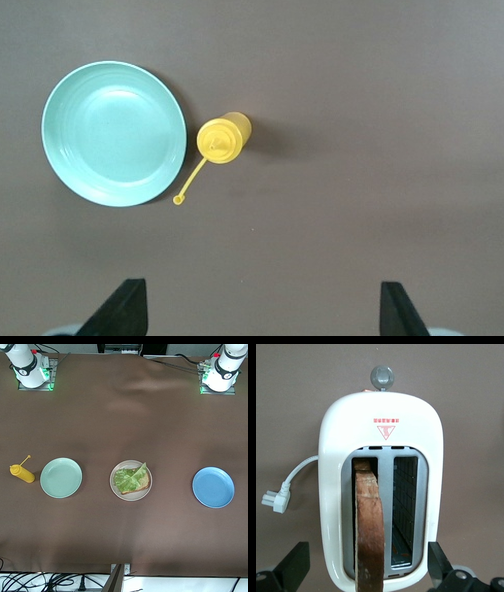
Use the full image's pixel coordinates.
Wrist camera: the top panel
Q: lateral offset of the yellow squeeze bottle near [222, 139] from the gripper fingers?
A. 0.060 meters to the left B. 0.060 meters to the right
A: A
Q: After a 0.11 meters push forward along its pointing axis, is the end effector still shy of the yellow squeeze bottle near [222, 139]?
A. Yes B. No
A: A
